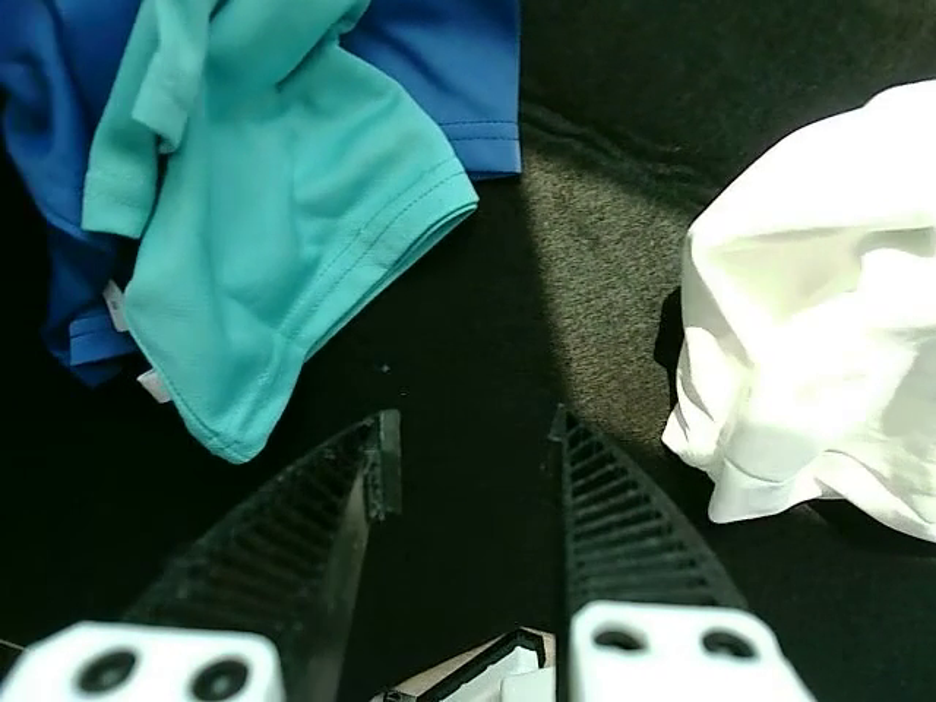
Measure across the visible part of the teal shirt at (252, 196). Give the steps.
Actual size ≈ 10.6 cm
Endpoints: (136, 265), (413, 102)
Apparent size = sqrt((413 - 136)^2 + (265 - 102)^2) = 321 px
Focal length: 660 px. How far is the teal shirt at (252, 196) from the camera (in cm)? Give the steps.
Distance = focal length * actual size / apparent size = 660 * 10.6 / 321 = 21.8 cm
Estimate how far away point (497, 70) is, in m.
0.24
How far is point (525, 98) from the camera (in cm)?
24.9
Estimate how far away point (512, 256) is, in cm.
26.1
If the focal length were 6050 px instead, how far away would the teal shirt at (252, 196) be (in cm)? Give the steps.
Distance = focal length * actual size / apparent size = 6050 * 10.6 / 321 = 199.8 cm
